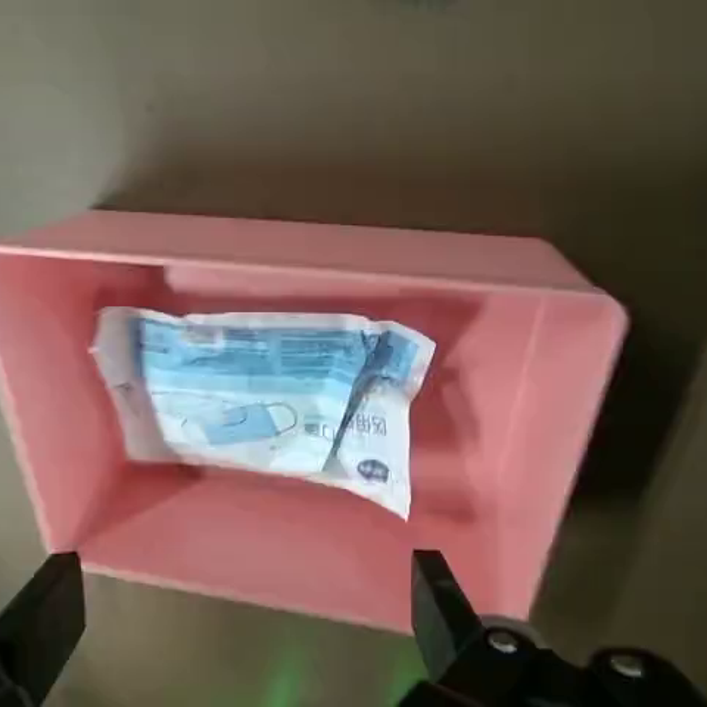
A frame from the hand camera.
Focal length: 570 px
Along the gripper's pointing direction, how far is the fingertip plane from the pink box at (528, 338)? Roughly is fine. 0.21 meters
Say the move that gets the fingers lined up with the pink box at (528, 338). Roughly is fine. 0.16 meters right, then 0.04 meters up
